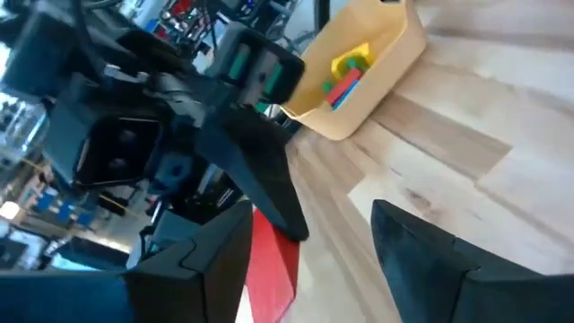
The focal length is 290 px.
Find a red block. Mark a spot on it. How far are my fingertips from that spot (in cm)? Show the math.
Where the fingertips would meet: at (315, 215), depth: about 11.0 cm
Red block: at (334, 93), depth: about 41.5 cm
Ahead = object depth - fingertip depth = 41.5 - 11.0 = 30.5 cm
Right of the fingertips: about 5.4 cm
Down from the fingertips: about -11.9 cm
Straight-line distance = sqrt(ahead^2 + right^2 + down^2) = sqrt(30.5^2 + 5.4^2 + (-11.9)^2) = 33.2 cm
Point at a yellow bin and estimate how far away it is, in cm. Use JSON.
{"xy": [373, 21], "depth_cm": 43.3}
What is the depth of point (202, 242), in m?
0.070
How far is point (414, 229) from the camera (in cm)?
8.0
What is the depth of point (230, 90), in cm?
17.0
